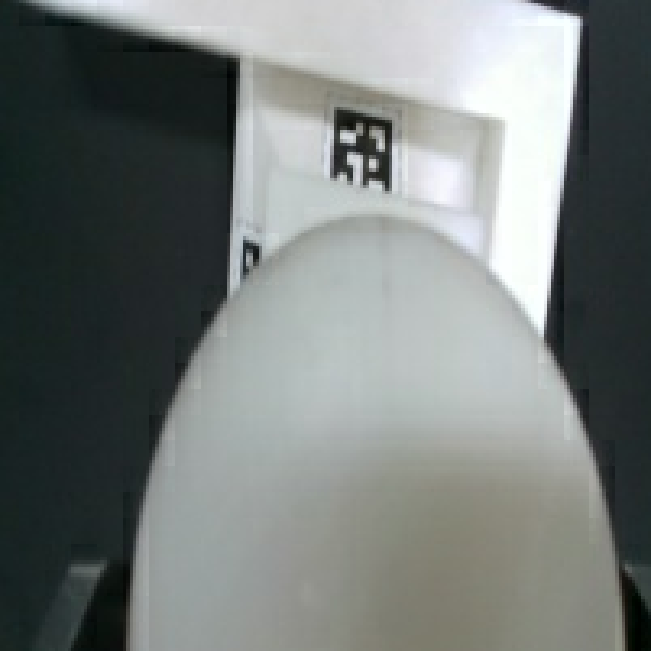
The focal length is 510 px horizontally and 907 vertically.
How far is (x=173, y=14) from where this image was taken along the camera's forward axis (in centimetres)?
15.7

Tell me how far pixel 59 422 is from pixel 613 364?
0.216m

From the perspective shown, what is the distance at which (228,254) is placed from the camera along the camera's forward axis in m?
0.193

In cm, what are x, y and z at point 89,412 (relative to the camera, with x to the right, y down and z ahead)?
(-9.1, 1.9, 20.0)

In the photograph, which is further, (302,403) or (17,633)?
(17,633)

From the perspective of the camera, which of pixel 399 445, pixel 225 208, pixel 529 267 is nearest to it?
pixel 399 445

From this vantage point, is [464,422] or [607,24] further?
[607,24]

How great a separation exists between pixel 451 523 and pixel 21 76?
0.607 feet

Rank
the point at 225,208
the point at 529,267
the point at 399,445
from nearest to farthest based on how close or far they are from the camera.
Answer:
the point at 399,445, the point at 529,267, the point at 225,208

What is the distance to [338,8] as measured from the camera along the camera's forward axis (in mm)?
157

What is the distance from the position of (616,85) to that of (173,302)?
17.1cm

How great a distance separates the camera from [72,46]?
185mm

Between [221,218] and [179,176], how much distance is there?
0.017 metres

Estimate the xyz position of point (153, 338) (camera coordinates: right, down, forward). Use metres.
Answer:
(-0.066, 0.003, 0.197)

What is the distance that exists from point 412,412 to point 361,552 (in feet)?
0.040

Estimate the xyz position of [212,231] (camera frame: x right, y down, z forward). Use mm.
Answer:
(-42, -20, 193)

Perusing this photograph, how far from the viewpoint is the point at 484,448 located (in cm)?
6.7

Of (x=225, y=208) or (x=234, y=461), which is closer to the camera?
(x=234, y=461)

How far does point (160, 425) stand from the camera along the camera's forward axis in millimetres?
201

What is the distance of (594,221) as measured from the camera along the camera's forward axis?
0.193m

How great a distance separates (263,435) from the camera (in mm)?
68

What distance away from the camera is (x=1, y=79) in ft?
0.610

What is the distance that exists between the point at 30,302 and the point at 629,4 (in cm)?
22.9
